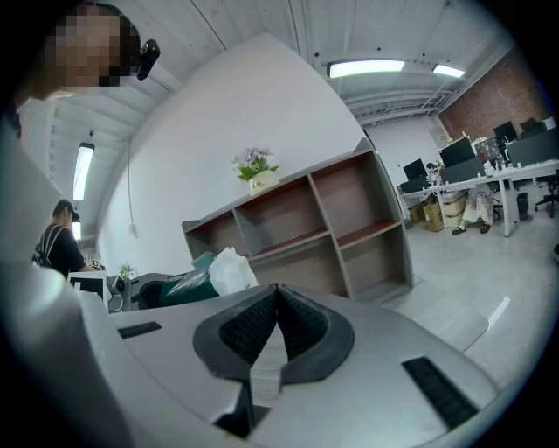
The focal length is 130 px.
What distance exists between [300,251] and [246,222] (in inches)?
10.54

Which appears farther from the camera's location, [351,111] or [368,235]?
[351,111]

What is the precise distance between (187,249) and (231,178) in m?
0.529

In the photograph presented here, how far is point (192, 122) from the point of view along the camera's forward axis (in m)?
0.693

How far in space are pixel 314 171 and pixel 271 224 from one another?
30.3 centimetres

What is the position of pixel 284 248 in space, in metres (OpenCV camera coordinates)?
(0.016, 0.093, 0.461)

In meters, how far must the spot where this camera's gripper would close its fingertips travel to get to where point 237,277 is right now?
0.076

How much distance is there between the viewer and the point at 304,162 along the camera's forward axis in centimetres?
55.7

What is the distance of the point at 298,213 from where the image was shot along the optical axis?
1.905 ft

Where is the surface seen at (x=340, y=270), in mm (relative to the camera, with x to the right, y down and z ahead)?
(272, 221, 544)

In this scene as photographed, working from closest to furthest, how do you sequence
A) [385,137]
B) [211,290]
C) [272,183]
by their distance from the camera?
[211,290], [272,183], [385,137]

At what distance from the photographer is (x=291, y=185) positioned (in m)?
0.506

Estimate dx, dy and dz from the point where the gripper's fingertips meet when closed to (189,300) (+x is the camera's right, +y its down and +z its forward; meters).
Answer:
(-0.124, 0.061, 0.045)

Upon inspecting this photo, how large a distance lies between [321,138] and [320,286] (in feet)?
2.250

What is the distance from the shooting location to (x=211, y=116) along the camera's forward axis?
0.656 meters

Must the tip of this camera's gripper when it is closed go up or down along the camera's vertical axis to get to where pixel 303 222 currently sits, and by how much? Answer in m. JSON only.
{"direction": "up", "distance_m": 0.049}

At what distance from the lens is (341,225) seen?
539mm

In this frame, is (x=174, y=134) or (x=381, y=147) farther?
(x=381, y=147)

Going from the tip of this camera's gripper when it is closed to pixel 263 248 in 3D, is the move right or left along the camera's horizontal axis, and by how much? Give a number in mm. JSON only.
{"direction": "left", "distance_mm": 69}

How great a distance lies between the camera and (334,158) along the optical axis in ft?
1.718

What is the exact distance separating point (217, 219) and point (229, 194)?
0.499 ft

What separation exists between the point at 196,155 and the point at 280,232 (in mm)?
692

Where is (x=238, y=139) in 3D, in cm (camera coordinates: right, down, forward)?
(-22.2, -43.8, 62.1)

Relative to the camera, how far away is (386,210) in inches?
17.41

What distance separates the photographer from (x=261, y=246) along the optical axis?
2.002 ft

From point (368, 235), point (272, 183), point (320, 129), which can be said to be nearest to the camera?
point (368, 235)
